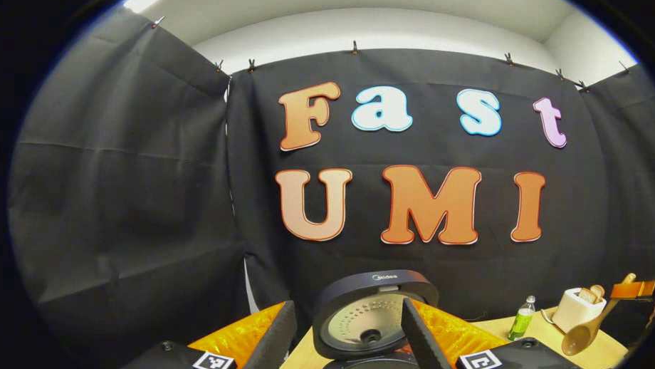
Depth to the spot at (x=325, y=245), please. 0.851 m
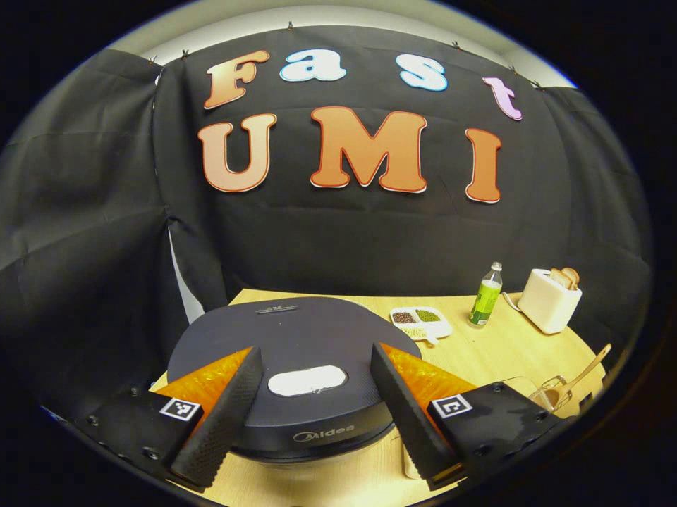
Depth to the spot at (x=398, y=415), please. 0.085 m
